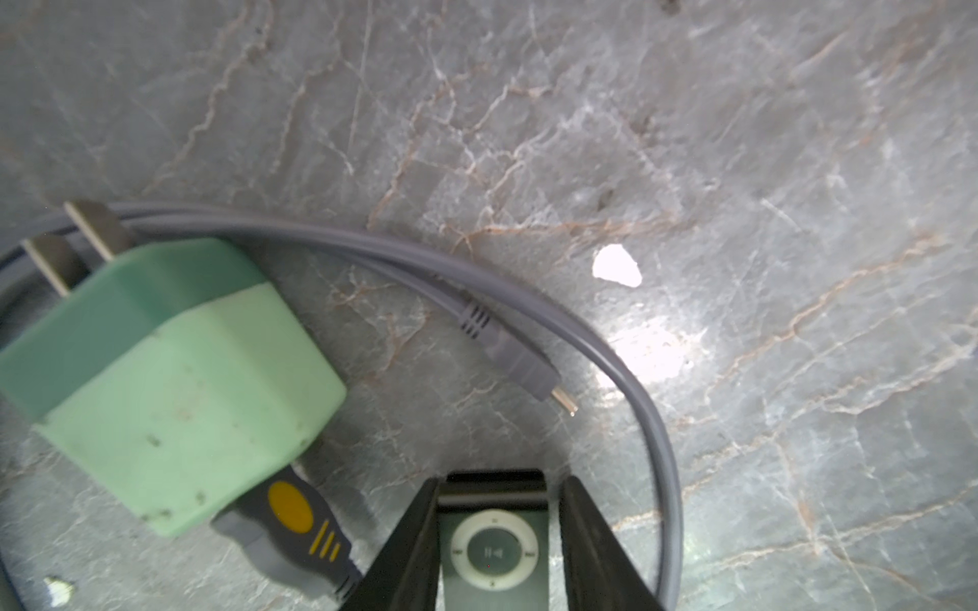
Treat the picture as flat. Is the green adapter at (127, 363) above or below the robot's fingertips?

In the picture, the green adapter at (127, 363) is above the robot's fingertips.

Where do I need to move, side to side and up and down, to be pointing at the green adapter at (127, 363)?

Just 6.2 centimetres to the left and 5.3 centimetres up.

